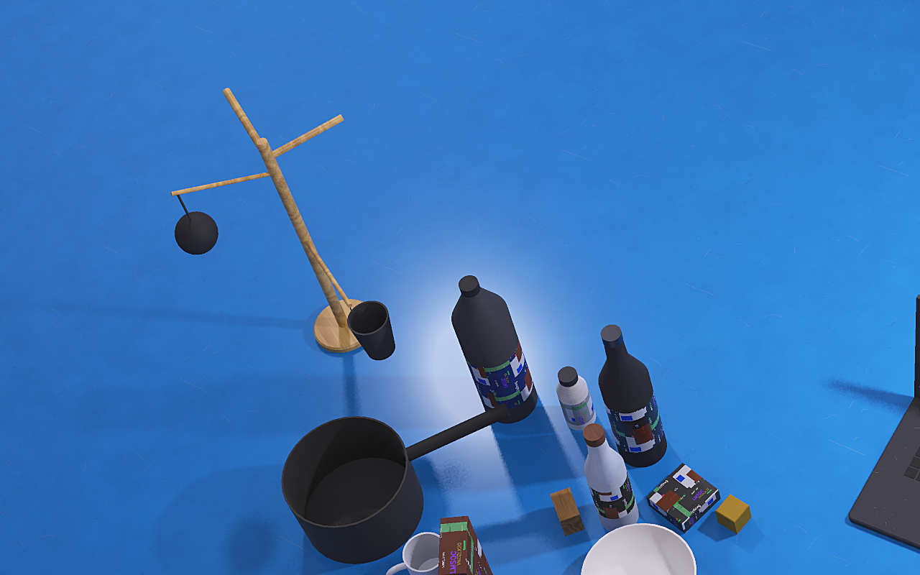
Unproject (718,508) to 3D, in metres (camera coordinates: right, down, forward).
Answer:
(0.382, 0.326, 2.899)

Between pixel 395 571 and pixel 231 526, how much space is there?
0.33 m

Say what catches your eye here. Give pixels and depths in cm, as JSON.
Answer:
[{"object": "ball", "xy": [196, 233], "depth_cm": 297.8}, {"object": "box", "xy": [683, 497], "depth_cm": 293.3}]

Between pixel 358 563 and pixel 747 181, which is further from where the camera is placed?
pixel 747 181

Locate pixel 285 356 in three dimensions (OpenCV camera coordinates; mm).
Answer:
(-294, 116, 3307)

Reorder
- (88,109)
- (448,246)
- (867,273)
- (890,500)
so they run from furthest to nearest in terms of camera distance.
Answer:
(88,109) > (448,246) > (867,273) > (890,500)

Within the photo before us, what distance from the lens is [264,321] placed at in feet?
11.04

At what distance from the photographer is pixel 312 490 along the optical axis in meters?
3.12

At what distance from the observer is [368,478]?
122.50 inches

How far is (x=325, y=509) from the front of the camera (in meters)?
3.09

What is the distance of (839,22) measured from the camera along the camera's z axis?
348.9 cm

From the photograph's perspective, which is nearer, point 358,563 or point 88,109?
point 358,563

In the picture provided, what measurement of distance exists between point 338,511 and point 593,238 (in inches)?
25.32

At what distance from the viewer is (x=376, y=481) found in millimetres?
3104

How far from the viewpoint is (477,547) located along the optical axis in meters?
2.86

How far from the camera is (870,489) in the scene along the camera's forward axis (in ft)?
9.47

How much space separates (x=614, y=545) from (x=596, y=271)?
0.54 meters

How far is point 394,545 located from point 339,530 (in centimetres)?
11.2
